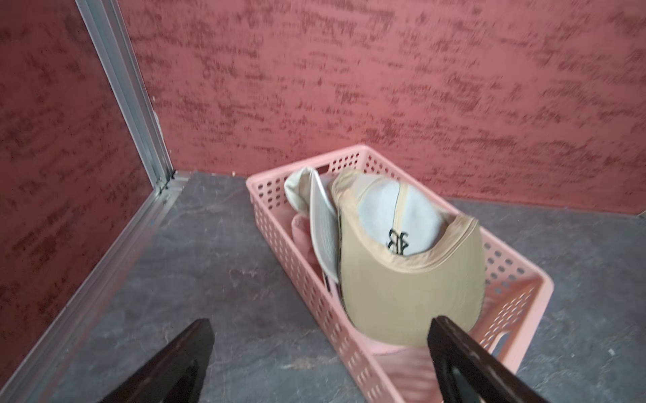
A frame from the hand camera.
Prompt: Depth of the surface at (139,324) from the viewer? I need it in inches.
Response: ~10.1 inches

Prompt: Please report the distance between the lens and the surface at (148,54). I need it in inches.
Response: ~13.8 inches

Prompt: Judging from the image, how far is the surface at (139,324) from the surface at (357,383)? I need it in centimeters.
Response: ~24.9 centimeters

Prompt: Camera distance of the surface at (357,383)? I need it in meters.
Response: ~0.239 meters

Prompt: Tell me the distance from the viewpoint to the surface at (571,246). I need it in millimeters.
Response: ~451 millimeters

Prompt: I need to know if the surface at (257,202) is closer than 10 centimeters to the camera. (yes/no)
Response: No

